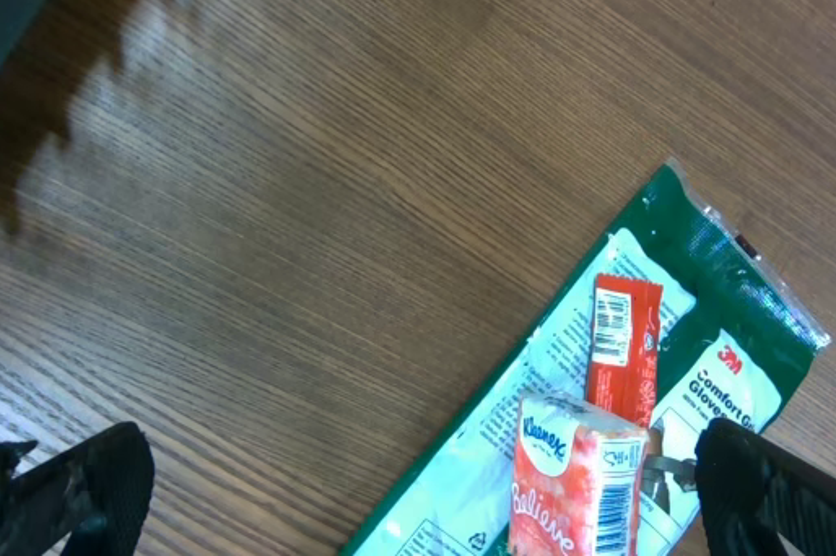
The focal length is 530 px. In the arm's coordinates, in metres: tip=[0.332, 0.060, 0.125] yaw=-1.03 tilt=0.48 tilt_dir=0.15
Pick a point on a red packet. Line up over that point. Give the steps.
Red packet: pixel (627, 322)
Where the gripper would land: (361, 337)
Offset right in the picture: about 0.115 m
Offset up in the picture: about 0.008 m
Picture right, in the arm's axes = (cos(yaw), sin(yaw)) = (cos(-1.03), sin(-1.03)) = (0.515, -0.857)
Picture up, in the arm's axes = (-sin(yaw), cos(yaw)) = (0.857, 0.515)
Move = offset right * picture right + offset up * picture up = 0.115 * (0.515, -0.857) + 0.008 * (0.857, 0.515) = (0.066, -0.094) m
Target = tip + move = (0.332, 0.060) + (0.066, -0.094) = (0.398, -0.034) m
Length of the move = sqrt(0.066^2 + (-0.094)^2) = 0.115 m
Lined up to begin with (within 0.02 m)? 0.115 >= 0.02, so no
